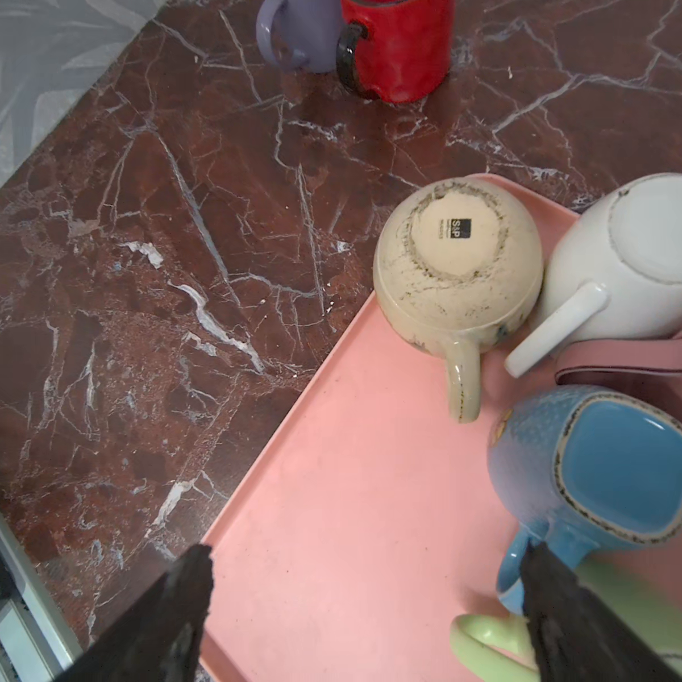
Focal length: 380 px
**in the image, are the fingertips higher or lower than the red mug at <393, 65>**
lower

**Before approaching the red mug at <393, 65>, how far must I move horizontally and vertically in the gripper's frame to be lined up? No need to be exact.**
right: 3 cm / up: 14 cm

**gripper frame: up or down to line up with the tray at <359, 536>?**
down

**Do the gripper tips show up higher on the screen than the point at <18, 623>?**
yes

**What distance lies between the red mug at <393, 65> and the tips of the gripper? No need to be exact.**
33 cm

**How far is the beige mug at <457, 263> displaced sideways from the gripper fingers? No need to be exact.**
right: 5 cm

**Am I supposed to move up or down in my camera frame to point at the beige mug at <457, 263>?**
up

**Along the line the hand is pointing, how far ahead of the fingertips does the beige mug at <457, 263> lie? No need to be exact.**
13 cm

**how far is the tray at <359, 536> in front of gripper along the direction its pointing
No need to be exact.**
12 cm

